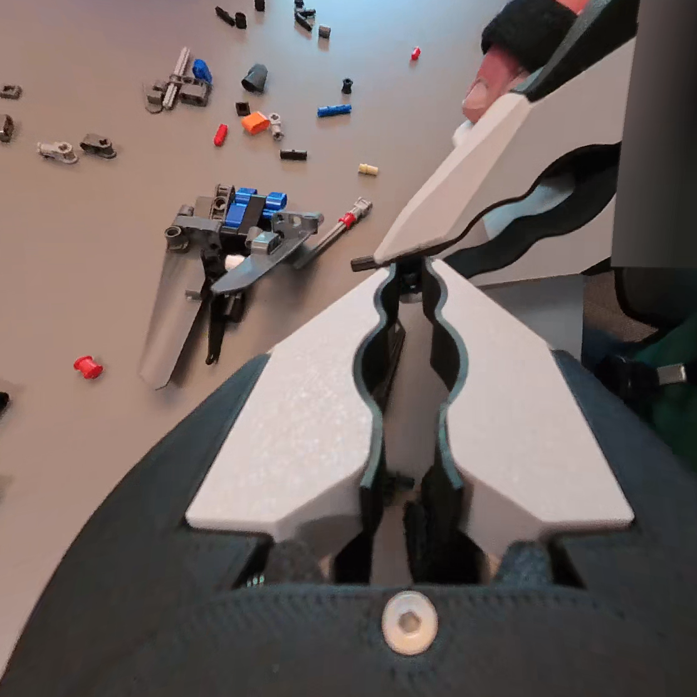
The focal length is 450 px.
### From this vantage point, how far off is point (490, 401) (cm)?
8.1 centimeters, roughly.

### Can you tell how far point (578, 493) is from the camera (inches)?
The depth is 2.5 inches.

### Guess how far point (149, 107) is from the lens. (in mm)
The depth is 278 millimeters.

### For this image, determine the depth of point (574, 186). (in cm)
Close to 14.4 centimeters.

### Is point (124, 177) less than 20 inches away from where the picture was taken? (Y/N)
Y

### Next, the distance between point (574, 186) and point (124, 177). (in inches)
Roughly 9.1 inches in a straight line.

